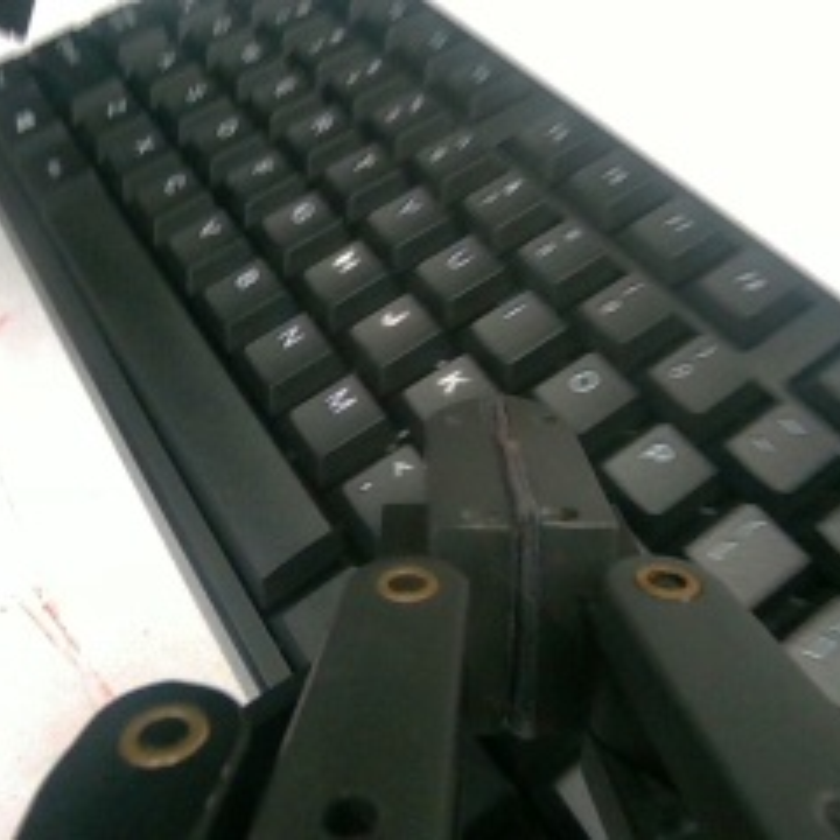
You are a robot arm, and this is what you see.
How wide is the space bar, so I know how far to open the claw?
A: 2.6 centimeters
B: 1.6 centimeters
B
Given the space bar and the keyboard, return the one closer to the camera.
A: the space bar
B: the keyboard
A
Estimate how far the keyboard at pixel 348,239 lies from the space bar at pixel 260,512 in the physical scene.
A: 3.5 centimeters
B: 6.5 centimeters
B
